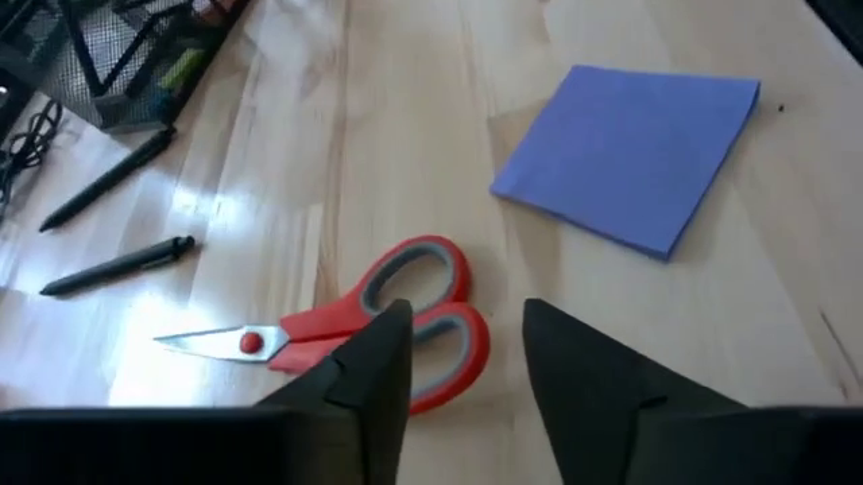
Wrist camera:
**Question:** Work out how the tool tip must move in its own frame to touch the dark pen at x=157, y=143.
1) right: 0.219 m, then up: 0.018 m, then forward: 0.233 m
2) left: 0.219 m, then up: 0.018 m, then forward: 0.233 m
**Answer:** 2

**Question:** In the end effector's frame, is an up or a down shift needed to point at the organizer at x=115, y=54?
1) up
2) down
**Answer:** 1

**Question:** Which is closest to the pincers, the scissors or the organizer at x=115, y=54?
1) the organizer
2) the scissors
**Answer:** 2

